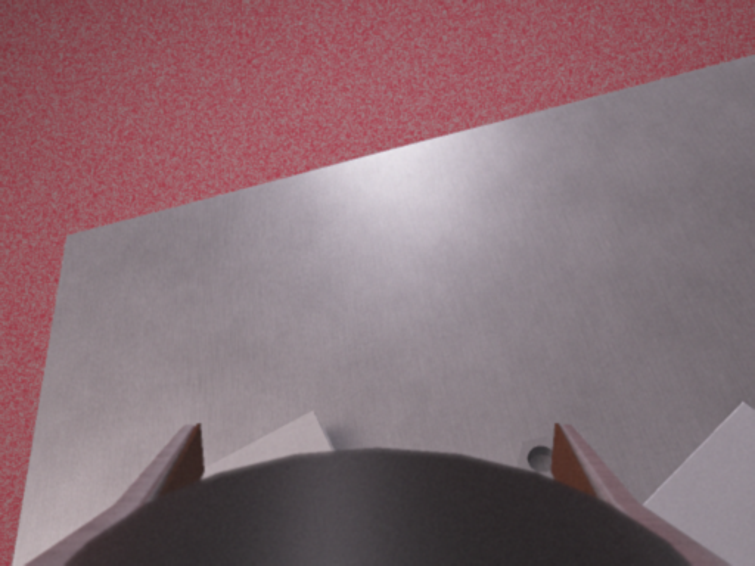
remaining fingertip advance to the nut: 0.240 m
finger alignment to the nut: 0.093 m right, 0.142 m down
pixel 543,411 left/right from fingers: 0.104 m right
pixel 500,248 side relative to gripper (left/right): right
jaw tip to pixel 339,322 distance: 0.363 m
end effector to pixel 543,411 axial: 0.266 m
